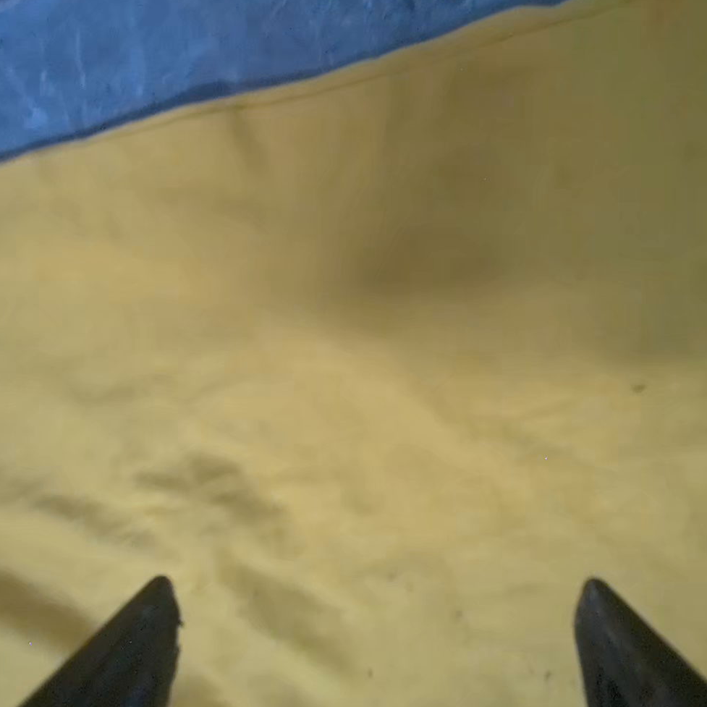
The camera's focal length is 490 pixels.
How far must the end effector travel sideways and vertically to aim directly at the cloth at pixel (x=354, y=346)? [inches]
0.5 inches left, 0.6 inches up
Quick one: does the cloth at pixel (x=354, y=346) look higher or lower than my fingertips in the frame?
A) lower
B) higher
B
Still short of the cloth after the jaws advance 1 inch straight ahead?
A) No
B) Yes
B
